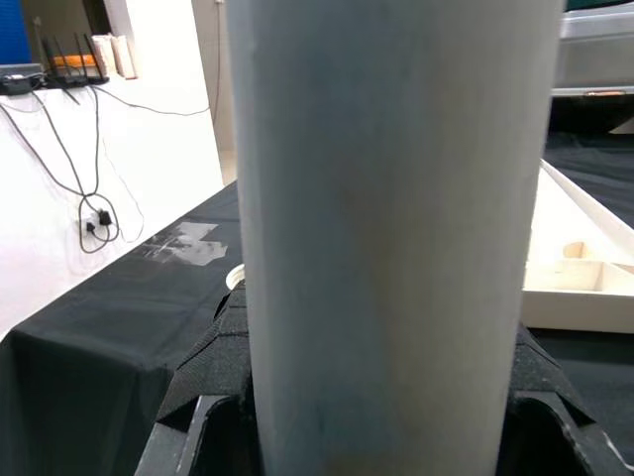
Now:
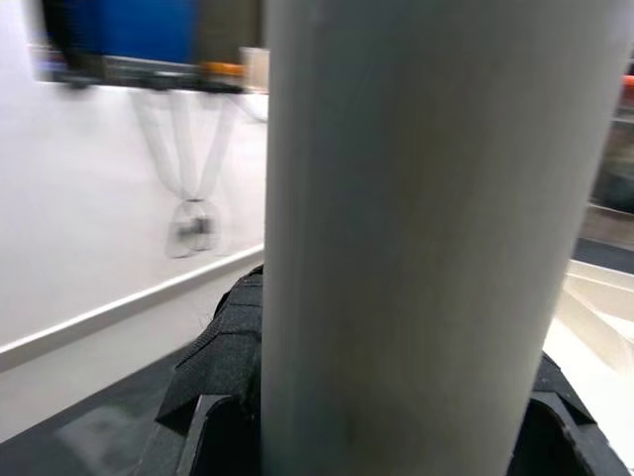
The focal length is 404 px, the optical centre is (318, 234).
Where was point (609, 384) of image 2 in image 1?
hidden
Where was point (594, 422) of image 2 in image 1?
on the gripper
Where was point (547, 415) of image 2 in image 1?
on the gripper
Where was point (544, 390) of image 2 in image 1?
on the gripper
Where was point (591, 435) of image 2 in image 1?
on the gripper
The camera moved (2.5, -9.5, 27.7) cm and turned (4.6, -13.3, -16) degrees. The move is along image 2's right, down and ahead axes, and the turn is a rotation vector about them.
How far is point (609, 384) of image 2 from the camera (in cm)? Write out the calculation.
Same point in image 1: hidden, so can't triangulate
Depth by eye ≈ 29.0 cm
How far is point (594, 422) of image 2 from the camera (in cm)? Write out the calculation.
Same point in image 1: it moves with the camera, so can't triangulate
Depth by eye ≈ 6.4 cm
